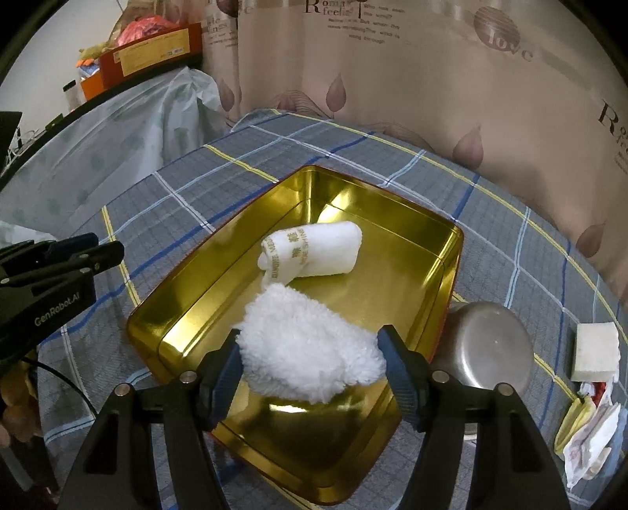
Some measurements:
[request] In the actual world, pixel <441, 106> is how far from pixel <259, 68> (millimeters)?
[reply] Around 393 mm
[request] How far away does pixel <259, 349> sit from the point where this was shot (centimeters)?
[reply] Around 10.2 cm
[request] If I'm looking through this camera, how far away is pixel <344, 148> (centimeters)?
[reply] Around 36.4 cm
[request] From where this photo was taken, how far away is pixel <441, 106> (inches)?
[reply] Around 11.3 in
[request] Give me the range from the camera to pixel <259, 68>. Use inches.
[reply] Around 15.6 in
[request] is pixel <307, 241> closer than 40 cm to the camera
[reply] Yes
